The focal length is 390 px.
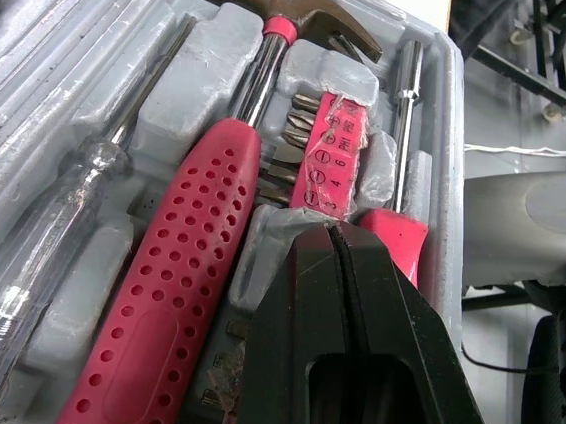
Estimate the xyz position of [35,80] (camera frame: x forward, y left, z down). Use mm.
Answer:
(95, 59, -32)

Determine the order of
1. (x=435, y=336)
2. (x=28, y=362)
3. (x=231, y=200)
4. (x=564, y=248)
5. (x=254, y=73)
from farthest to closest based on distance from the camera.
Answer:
(x=564, y=248) → (x=254, y=73) → (x=231, y=200) → (x=28, y=362) → (x=435, y=336)

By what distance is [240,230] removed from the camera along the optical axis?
0.332ft

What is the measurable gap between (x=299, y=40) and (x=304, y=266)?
92mm

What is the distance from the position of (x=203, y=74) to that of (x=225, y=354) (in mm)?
79

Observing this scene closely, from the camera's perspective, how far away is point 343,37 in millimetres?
150

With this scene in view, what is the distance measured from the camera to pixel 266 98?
0.12 m

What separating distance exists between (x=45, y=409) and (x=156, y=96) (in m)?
0.08

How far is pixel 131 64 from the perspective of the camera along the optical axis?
10.9cm

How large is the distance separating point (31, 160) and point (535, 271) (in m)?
0.30

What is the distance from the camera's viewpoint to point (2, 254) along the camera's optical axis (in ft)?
0.27

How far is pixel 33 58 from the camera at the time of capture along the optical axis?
96mm

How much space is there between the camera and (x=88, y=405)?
75 millimetres

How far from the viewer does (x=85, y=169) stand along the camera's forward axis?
96 mm

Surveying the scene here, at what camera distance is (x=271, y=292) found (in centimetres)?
7.9

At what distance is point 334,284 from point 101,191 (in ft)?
0.21

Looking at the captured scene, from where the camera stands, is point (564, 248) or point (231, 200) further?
point (564, 248)

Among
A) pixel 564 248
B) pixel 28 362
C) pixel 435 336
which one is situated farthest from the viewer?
pixel 564 248

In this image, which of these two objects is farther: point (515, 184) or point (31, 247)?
point (515, 184)

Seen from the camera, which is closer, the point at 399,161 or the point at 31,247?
the point at 31,247

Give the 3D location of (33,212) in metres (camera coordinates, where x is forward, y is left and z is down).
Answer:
(0.088, 0.055, 0.000)

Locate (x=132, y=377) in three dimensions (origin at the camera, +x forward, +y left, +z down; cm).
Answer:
(7.8, 3.0, 3.3)

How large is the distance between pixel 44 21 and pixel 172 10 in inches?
1.53
